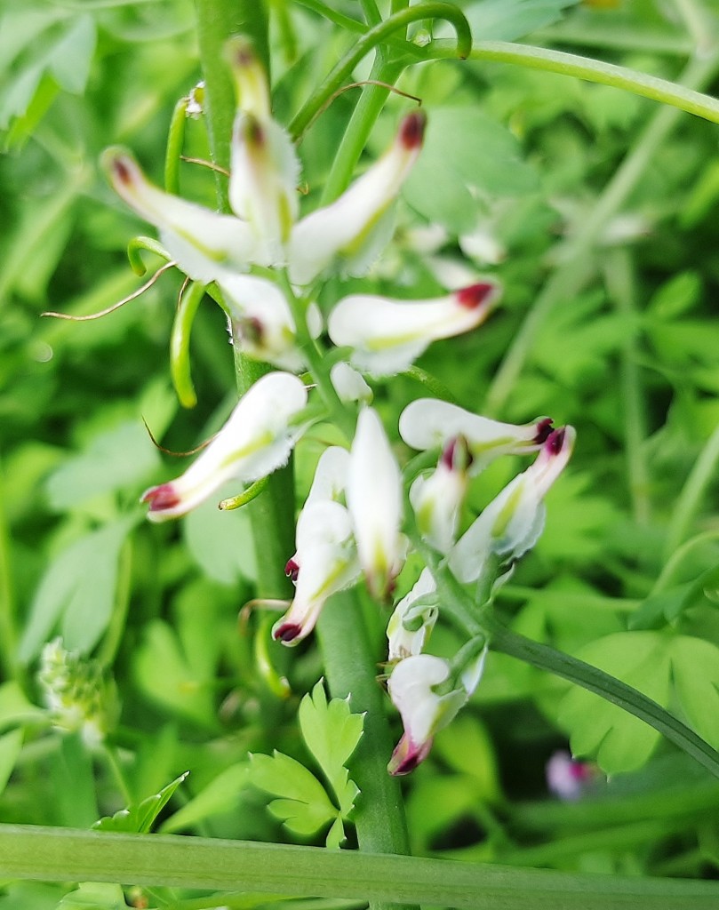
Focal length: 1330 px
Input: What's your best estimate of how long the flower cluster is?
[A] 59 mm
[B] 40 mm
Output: [B]
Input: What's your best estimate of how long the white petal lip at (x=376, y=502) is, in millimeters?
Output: 11 mm.
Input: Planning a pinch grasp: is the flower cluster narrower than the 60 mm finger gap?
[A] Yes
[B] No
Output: [A]
